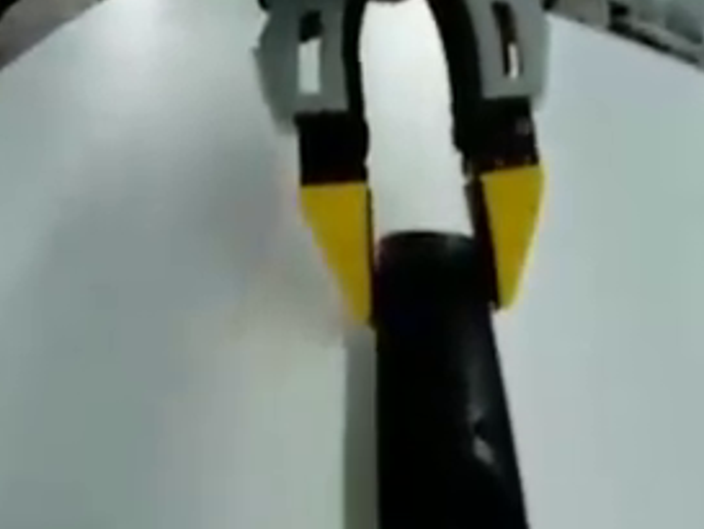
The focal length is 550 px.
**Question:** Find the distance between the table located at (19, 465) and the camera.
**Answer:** roughly 0.142 m

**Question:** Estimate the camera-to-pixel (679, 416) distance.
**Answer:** roughly 0.182 m

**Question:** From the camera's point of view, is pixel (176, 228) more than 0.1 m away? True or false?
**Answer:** true

